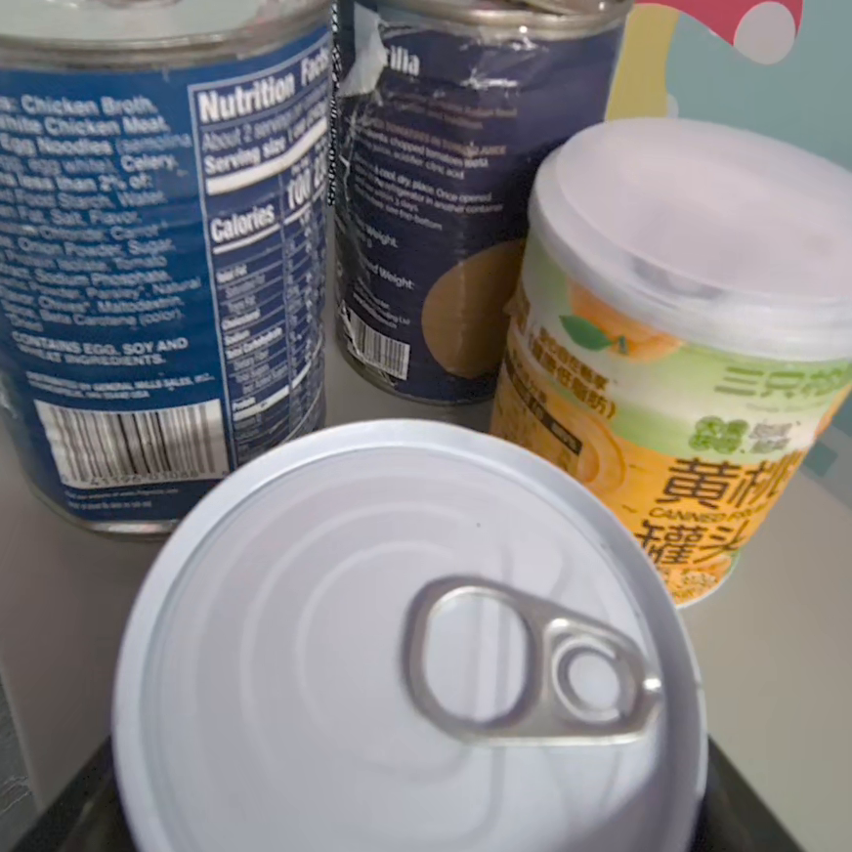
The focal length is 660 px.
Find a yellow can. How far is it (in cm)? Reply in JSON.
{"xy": [723, 276], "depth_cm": 11.1}
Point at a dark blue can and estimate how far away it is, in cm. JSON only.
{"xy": [92, 60], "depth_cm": 9.4}
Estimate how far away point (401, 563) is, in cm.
9.5
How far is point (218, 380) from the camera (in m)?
0.139
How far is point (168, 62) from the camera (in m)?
0.098
